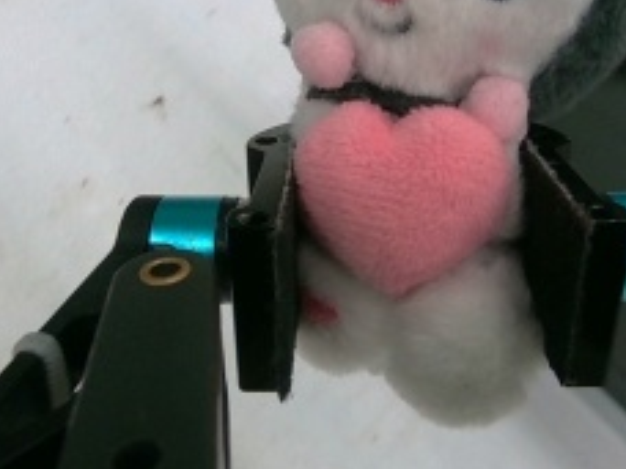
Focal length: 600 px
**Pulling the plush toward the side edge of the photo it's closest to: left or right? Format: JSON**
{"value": "right"}

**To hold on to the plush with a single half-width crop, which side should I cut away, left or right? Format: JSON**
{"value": "left"}

